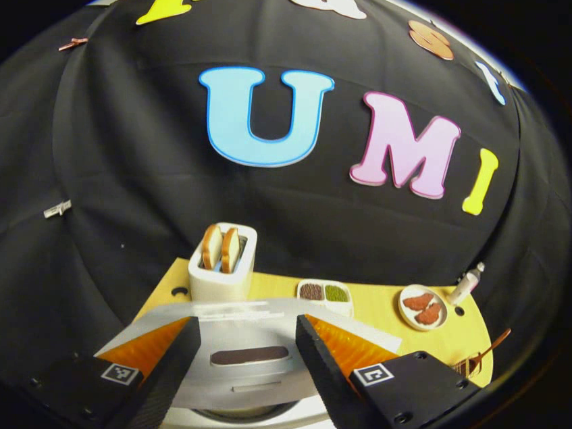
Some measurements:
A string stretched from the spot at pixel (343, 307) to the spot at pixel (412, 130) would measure 23.3 inches.
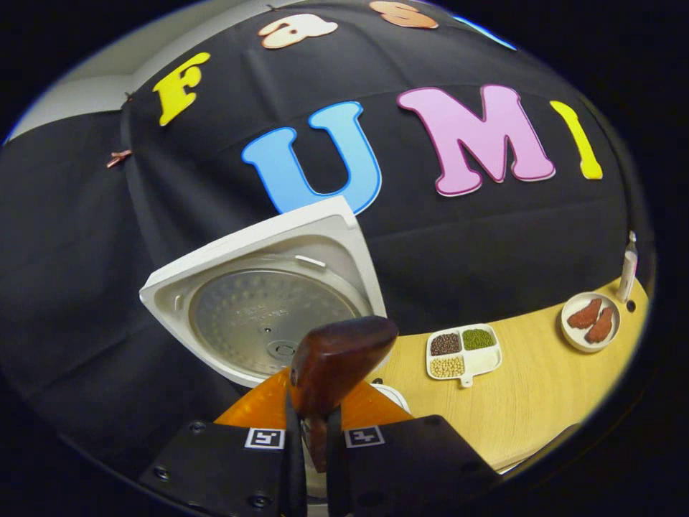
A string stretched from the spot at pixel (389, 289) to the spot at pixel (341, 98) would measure 21.8 inches.
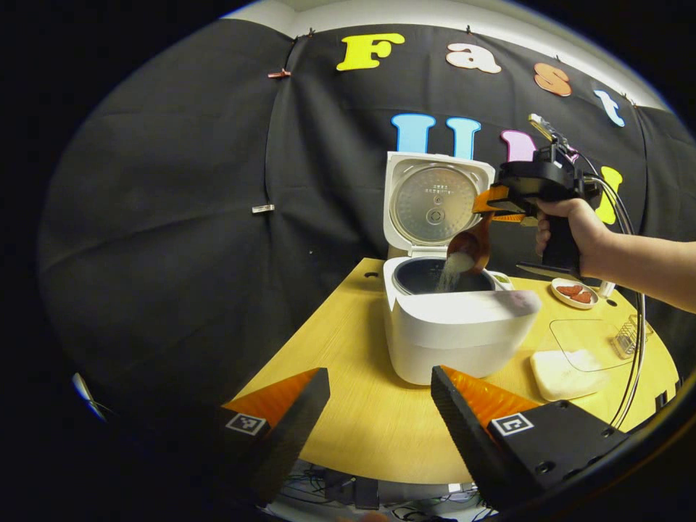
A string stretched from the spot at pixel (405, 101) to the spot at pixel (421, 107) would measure 2.7 inches.
